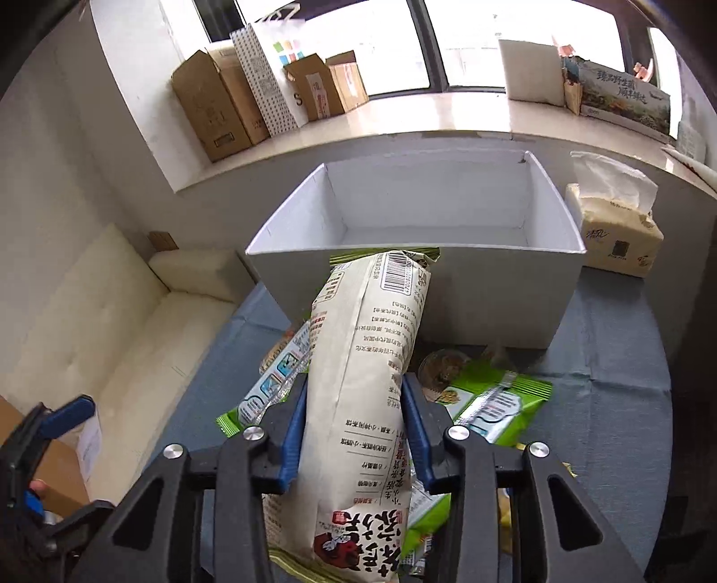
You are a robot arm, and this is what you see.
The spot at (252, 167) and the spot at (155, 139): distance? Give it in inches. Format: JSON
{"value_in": 17.6}

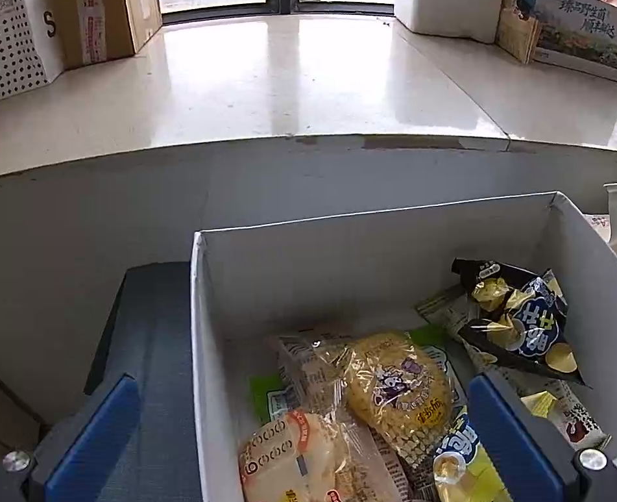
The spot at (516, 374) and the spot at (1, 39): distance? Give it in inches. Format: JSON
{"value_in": 28.5}

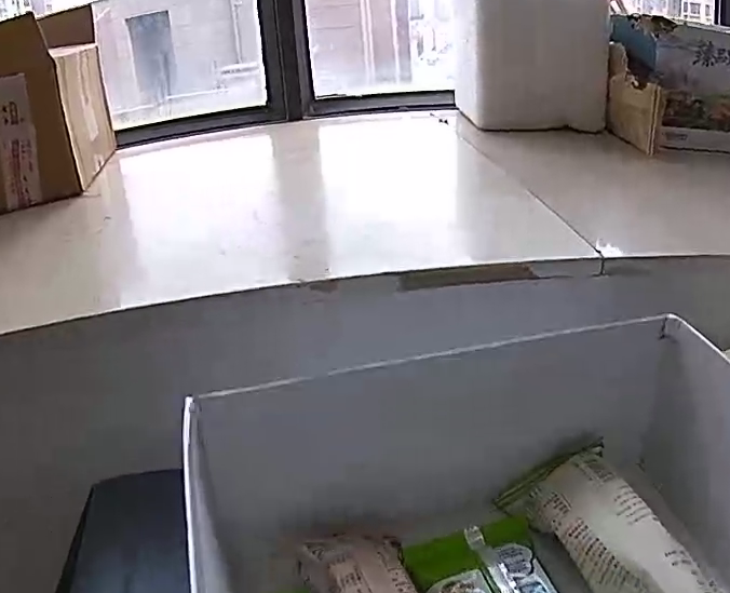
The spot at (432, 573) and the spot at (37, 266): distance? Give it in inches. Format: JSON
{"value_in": 15.1}

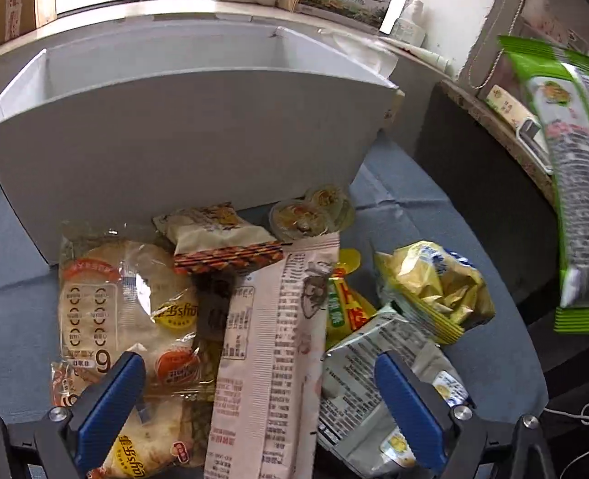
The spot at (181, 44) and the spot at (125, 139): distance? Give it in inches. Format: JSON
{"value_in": 8.5}

